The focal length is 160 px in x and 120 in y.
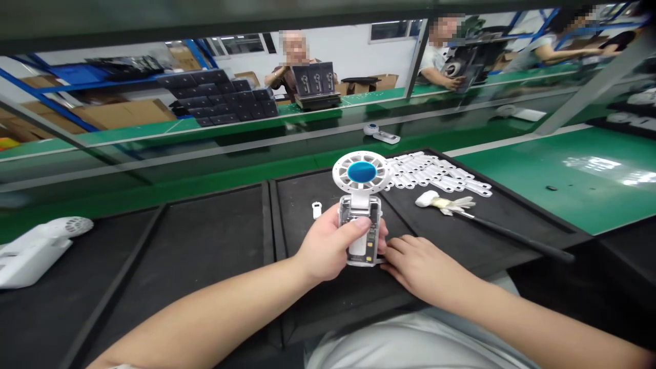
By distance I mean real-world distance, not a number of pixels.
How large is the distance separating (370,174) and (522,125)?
1.104 metres

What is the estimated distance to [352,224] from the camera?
16.1cm

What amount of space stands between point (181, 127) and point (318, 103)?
883 mm

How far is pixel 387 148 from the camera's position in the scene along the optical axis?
660mm

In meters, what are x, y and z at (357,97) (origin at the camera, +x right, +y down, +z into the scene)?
(0.191, -0.884, 1.262)

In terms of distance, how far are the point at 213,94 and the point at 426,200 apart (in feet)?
3.991

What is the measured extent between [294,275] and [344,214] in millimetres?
100

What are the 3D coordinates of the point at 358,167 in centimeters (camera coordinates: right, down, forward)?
(2.5, -1.9, 15.8)

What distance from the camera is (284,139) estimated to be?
41.63 inches

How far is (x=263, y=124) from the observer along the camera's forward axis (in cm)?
104.8

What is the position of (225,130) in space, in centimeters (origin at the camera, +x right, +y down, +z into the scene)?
(-72.3, -45.6, 106.8)

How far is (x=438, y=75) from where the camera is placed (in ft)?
4.130

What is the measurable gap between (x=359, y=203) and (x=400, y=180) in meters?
0.316

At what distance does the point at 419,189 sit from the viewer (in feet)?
1.381

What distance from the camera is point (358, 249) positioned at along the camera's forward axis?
0.179 meters

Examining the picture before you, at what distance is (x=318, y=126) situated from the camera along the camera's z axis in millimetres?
1243

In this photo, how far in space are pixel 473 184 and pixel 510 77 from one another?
7.501 ft

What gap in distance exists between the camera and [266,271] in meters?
0.190
